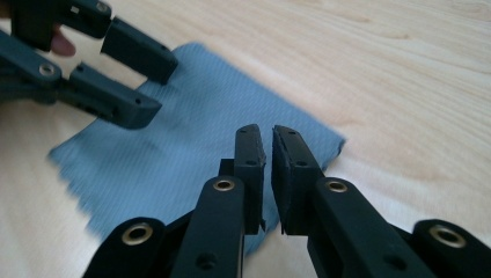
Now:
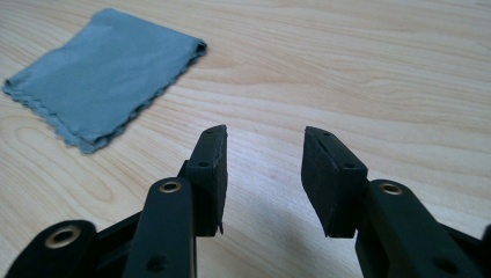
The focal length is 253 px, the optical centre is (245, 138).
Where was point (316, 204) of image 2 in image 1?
on the gripper
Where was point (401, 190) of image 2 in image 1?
on the gripper
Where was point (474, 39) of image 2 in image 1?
out of view
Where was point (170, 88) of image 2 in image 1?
hidden
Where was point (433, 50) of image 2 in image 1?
out of view
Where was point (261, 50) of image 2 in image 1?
[481, 159]
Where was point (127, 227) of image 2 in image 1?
on the gripper
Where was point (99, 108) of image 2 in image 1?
hidden
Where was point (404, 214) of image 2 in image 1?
on the gripper
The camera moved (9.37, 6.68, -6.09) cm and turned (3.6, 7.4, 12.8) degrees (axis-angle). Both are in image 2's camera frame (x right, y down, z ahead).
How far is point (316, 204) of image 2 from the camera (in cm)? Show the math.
Same point in image 1: it moves with the camera, so can't triangulate
Depth ≈ 8.7 cm
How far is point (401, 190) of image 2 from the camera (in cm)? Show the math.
Same point in image 1: it moves with the camera, so can't triangulate
Depth ≈ 6.7 cm
